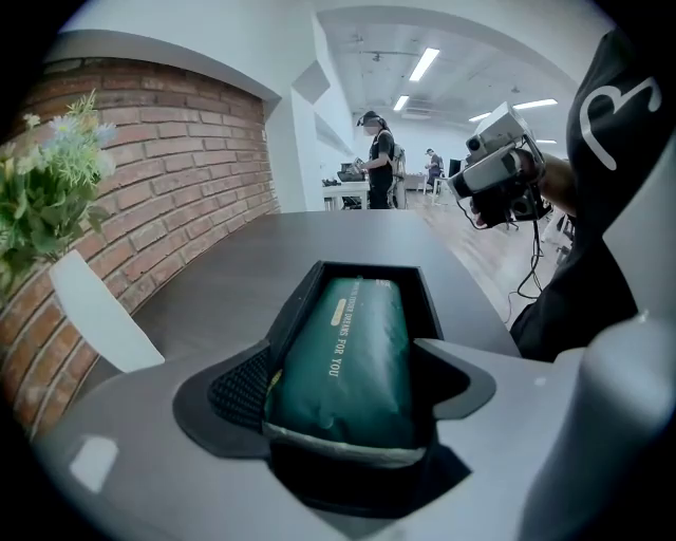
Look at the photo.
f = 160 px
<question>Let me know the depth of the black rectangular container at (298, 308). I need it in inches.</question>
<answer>Roughly 5.2 in.</answer>
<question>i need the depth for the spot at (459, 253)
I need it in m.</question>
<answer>Roughly 1.702 m.</answer>
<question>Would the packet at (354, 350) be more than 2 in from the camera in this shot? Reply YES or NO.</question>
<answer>YES.</answer>
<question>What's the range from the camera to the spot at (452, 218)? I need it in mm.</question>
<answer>Roughly 2827 mm.</answer>
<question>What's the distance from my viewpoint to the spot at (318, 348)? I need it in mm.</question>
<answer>Roughly 89 mm.</answer>
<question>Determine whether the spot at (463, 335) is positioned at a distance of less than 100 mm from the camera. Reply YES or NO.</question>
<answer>NO.</answer>
